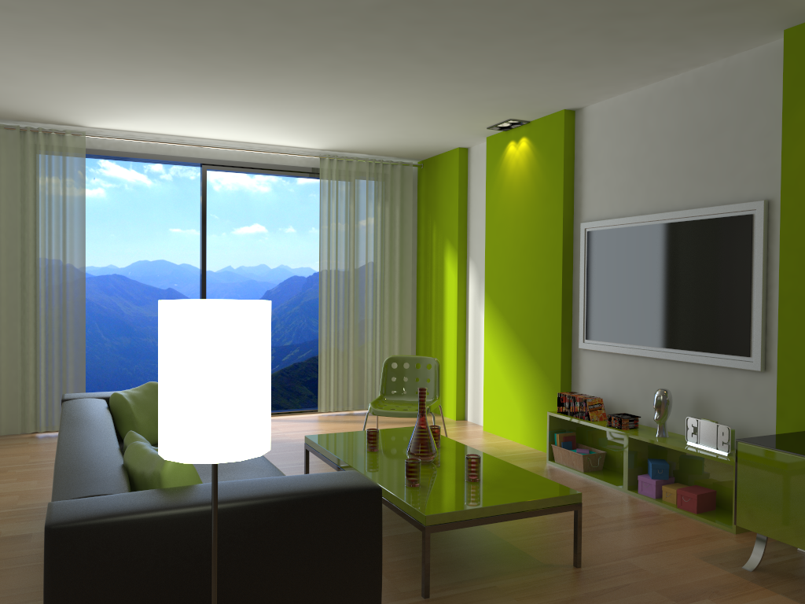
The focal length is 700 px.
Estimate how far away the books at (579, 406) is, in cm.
495.6
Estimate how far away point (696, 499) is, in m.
3.968
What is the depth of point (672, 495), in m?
4.128
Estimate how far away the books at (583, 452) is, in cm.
492.0
